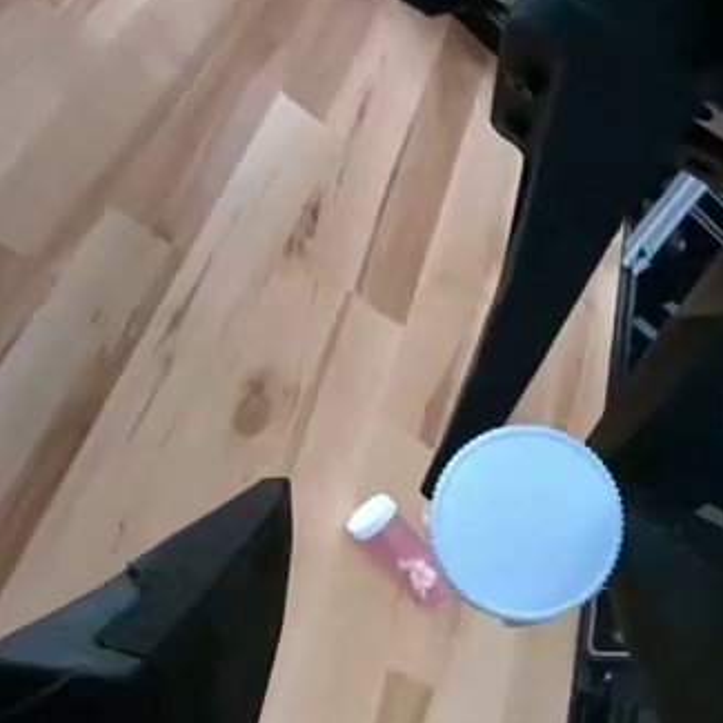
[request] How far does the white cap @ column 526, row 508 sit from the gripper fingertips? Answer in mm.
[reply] Approx. 16 mm.
